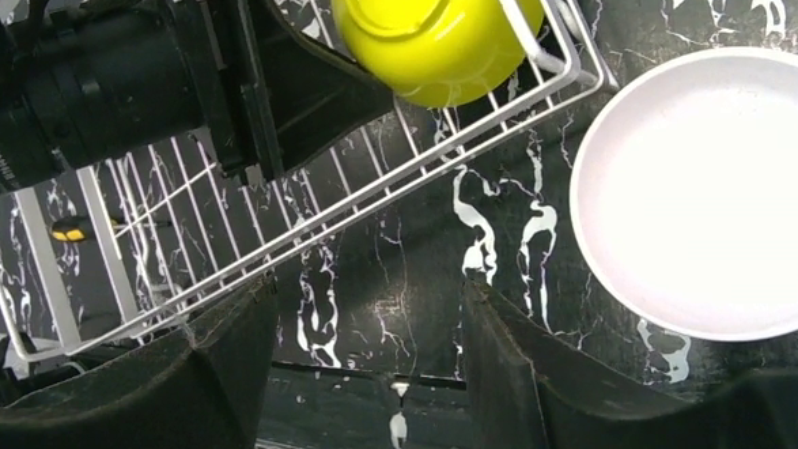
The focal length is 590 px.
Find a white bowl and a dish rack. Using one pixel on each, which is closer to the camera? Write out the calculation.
White bowl: at (740, 178), depth ≈ 24.7 cm
Dish rack: at (176, 203), depth ≈ 50.9 cm
Compare the depths: 24.7 < 50.9
Closer: white bowl
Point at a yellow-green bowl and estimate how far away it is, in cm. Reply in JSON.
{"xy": [416, 8], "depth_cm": 26.4}
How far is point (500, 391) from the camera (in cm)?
9.4
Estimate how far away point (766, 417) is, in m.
0.034
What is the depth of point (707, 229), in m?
0.255
